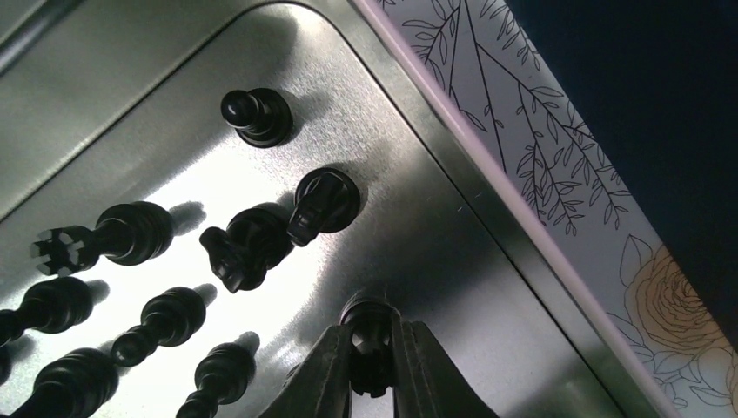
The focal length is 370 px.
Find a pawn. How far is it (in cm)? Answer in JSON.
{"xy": [172, 313], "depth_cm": 10.4}
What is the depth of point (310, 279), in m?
0.111
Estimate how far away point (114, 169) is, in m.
0.108
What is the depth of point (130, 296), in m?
0.113
